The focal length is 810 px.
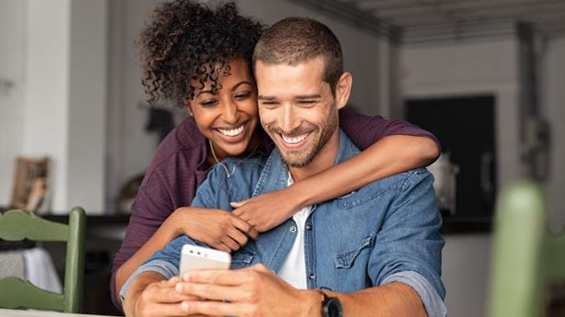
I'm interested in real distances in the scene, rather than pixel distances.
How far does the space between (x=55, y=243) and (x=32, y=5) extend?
196 centimetres

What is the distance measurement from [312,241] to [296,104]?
0.95ft

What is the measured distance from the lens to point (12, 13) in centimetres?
530

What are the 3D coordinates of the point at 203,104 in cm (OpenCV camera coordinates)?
(-19, -13, 198)

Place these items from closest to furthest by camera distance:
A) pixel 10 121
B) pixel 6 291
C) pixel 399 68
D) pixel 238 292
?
pixel 238 292, pixel 6 291, pixel 10 121, pixel 399 68

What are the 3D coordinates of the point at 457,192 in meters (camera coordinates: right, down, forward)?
(1.11, 0.22, 5.10)

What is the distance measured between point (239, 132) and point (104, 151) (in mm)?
3752

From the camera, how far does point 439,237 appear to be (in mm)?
1644

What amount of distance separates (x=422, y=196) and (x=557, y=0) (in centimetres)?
752

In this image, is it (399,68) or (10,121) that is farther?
(399,68)

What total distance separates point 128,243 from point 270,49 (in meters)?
0.79

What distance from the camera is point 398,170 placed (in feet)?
5.67

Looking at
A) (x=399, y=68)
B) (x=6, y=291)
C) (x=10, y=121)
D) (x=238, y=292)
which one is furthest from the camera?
(x=399, y=68)

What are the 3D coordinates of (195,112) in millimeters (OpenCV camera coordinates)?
(-217, -116, 2013)

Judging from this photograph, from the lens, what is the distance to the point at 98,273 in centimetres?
444

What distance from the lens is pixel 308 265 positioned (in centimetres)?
168

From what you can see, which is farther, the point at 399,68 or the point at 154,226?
the point at 399,68

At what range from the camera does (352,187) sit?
1.71 metres

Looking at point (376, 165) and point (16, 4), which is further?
point (16, 4)

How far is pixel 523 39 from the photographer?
10.1m

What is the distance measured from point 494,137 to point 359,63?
211cm

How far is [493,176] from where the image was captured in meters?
10.3

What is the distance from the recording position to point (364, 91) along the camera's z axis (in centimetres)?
987
